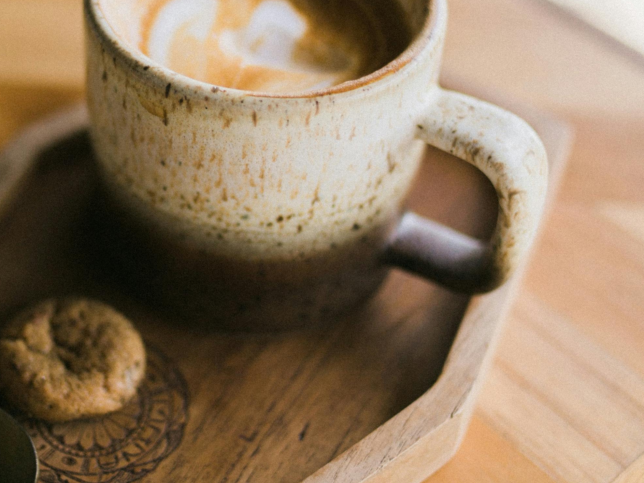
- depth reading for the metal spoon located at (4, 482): 31.1 centimetres.
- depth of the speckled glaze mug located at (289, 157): 30.9 centimetres.
